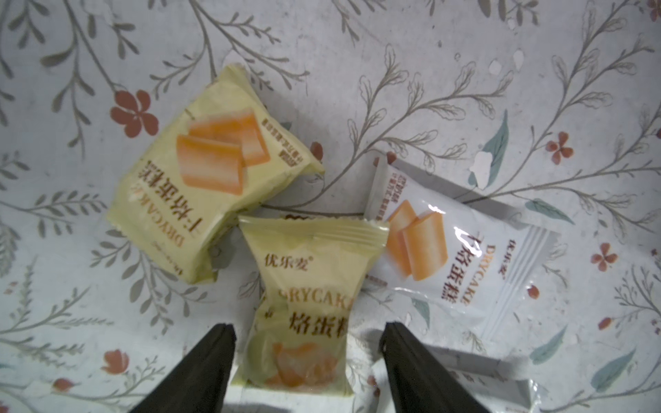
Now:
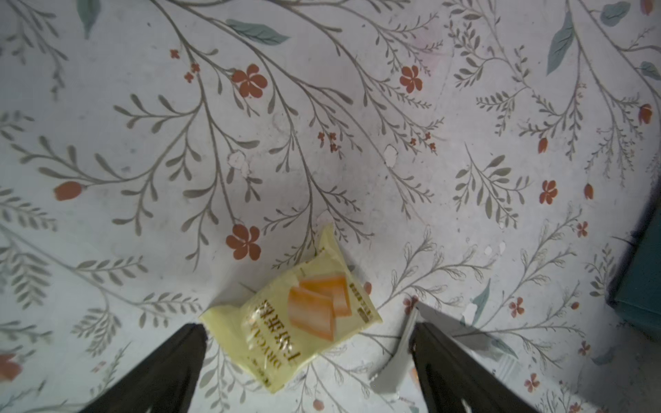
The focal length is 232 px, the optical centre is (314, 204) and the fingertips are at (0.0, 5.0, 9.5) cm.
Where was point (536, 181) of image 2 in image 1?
out of view
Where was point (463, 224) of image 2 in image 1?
[445, 33]
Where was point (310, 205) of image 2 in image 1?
[207, 47]
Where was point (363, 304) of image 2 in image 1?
[286, 145]
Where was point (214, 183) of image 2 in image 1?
[74, 42]
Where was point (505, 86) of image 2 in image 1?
out of view
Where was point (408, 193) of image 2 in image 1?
[347, 3]
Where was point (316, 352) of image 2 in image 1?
[220, 211]
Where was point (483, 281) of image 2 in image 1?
[494, 115]
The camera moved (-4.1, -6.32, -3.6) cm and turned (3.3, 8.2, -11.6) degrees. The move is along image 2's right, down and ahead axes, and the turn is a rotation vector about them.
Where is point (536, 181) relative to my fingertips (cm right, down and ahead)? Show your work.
In image 1: out of view, so can't triangulate
Depth by eye ≈ 15.6 cm
Right of the camera ≈ 15.1 cm
Down from the camera ≈ -1.5 cm
From the fingertips = (right, down, depth) - fingertips = (15.1, -1.5, 15.6) - (0.0, 5.0, 9.5) = (15.1, -6.5, 6.1) cm
Between the fingers? no
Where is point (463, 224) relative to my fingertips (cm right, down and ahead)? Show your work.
In image 1: (445, 33)
Lens distortion: small
Corrected for the turn = (445, 33) rotated by (-3.3, -8.2, 11.6) degrees = (427, 87)
Parallax in y = 87 - 224 = -137 px
Pixels from centre = 87 - 204 = -117 px
Depth = (focal length · move down - pixels from centre · move ahead) / parallax = (232 · (-6.32) - (-117) · (-3.6)) / (-137) = (-1466.24 - 421.2) / (-137) = -1887.44 / (-137) = 13.8 cm
Right of the camera = (x - centre x) · depth / focal length = (463 - 314) · 13.8 / 232 = 8.9 cm
Down from the camera = (y - centre y) · depth / focal length = (224 - 204) · 13.8 / 232 = 1.2 cm
From the fingertips = (right, down, depth) - fingertips = (8.9, 1.2, 13.8) - (0.0, 5.0, 9.5) = (8.9, -3.8, 4.3) cm
Between the fingers? no
